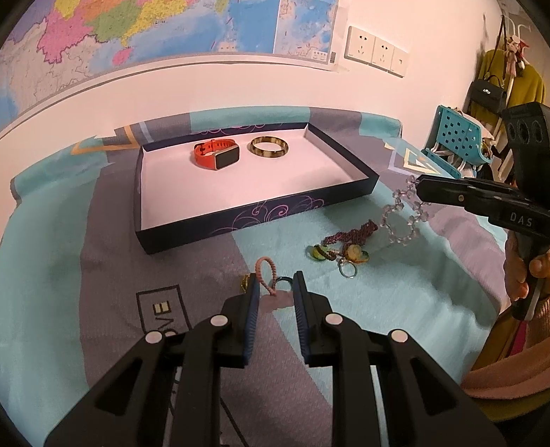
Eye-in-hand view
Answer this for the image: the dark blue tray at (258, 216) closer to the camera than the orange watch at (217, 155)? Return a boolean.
true

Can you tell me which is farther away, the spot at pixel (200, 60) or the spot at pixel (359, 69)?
The spot at pixel (359, 69) is further away.

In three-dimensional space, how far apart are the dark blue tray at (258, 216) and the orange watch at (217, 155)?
Just about 10.9 cm.

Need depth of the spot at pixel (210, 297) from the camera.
That's 16.0 cm.

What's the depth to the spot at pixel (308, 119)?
Close to 43.3 cm.

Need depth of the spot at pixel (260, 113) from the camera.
Somewhere near 38.3 cm.

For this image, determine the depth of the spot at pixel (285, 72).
The camera is 35.6 cm from the spot at pixel (285, 72).

